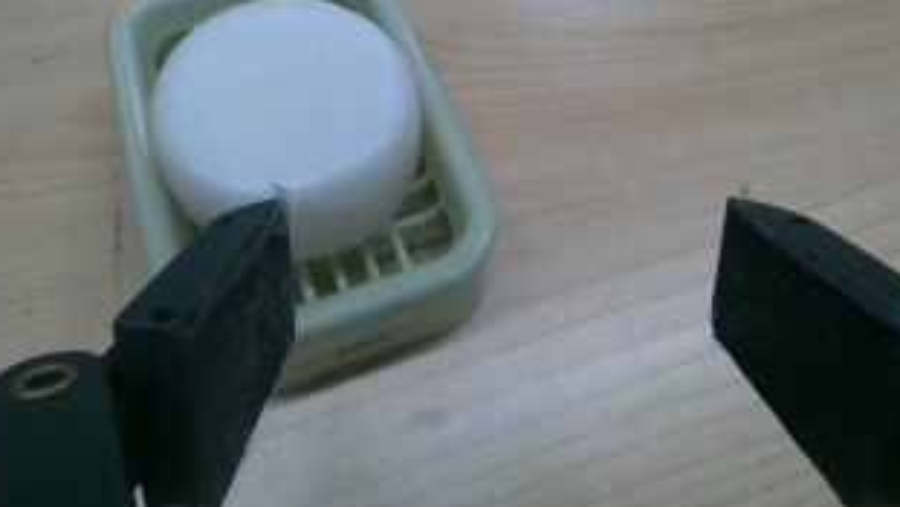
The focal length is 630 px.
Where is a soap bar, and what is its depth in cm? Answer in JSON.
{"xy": [285, 102], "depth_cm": 14.9}
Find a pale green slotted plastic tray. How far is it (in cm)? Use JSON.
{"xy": [383, 296], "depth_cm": 14.6}
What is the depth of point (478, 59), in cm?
22.5
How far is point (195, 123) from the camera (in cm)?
14.5
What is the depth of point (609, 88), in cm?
22.2
